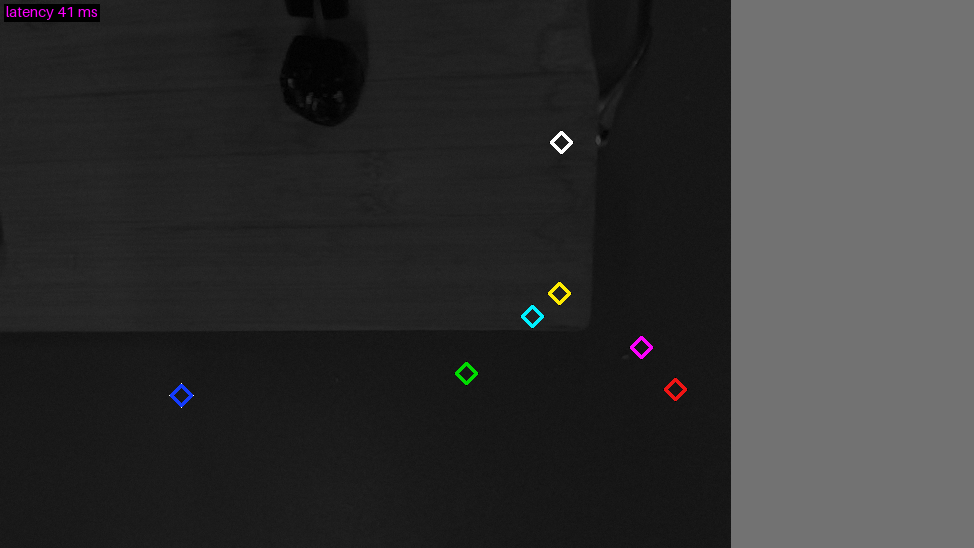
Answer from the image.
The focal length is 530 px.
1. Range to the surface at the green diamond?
I'd estimate 20.8 centimeters.
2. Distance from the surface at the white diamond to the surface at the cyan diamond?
About 6.0 centimeters.
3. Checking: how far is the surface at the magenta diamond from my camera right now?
I'd estimate 20.0 centimeters.
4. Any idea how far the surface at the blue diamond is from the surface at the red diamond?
The distance is about 19.7 centimeters.
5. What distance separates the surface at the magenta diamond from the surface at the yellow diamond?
Somewhere around 4.6 centimeters.
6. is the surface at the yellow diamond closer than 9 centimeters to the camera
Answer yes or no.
No
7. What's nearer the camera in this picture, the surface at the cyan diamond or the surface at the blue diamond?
The surface at the cyan diamond is in front.
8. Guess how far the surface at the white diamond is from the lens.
It's roughly 17.4 centimeters from the lens.
